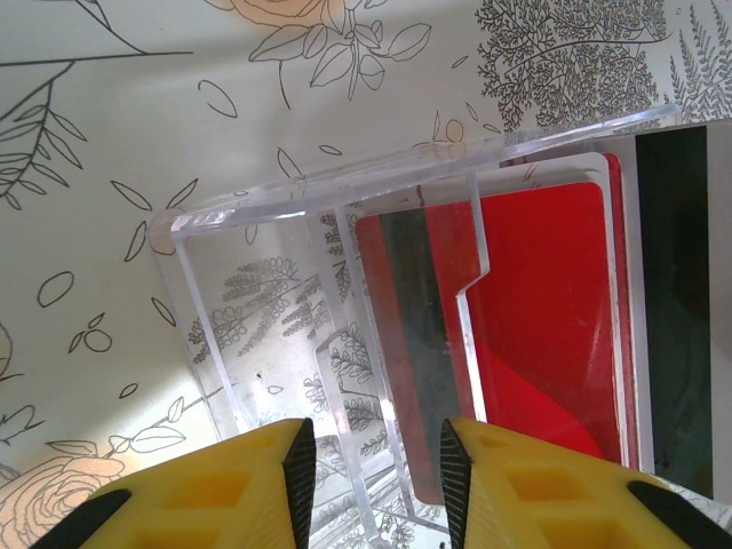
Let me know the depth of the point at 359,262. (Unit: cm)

roughly 13.2 cm

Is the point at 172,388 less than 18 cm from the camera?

yes

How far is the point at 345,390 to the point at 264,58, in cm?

roughly 9.5 cm

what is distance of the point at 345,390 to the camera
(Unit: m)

roughly 0.137 m

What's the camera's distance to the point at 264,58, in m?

roughly 0.112 m

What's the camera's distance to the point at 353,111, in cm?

roughly 12.9 cm

